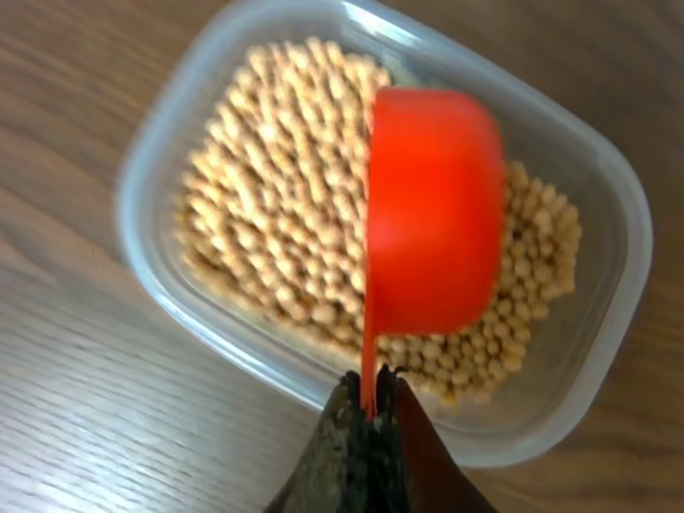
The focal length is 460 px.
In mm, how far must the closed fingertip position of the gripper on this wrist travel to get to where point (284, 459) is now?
132

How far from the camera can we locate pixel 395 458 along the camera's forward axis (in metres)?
0.065

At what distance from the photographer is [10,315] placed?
20.5 centimetres

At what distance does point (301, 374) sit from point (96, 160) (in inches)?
5.67

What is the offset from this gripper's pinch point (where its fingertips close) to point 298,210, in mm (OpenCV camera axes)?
(-18, -50, 62)

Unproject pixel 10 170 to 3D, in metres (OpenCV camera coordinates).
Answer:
(-0.147, -0.038, 0.209)

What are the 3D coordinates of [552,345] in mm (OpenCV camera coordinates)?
(76, 32, 163)

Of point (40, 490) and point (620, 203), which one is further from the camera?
point (40, 490)

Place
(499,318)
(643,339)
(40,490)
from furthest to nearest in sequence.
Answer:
(643,339), (40,490), (499,318)

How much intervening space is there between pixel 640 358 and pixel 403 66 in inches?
7.34

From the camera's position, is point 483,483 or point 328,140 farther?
point 483,483

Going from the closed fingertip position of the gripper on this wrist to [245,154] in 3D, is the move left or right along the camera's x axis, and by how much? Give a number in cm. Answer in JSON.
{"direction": "left", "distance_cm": 3.5}

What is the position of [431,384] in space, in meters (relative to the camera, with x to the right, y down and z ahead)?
(0.034, 0.048, 0.174)

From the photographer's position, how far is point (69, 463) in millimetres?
203

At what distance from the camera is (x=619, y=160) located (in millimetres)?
151

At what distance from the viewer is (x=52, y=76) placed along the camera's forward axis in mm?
213

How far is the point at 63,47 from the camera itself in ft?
0.701

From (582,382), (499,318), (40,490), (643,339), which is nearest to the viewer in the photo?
(582,382)

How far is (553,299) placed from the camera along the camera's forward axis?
0.173 metres

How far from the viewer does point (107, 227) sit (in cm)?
21.1

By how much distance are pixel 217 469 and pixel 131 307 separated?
0.268 ft

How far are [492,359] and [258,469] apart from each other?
0.115m

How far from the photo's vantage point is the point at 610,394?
0.732 feet

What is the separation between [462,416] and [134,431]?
0.142 metres

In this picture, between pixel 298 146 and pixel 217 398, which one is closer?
pixel 298 146

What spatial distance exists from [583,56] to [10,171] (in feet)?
0.924

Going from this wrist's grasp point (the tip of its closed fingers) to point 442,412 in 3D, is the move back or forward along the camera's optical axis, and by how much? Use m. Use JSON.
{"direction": "forward", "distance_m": 0.070}
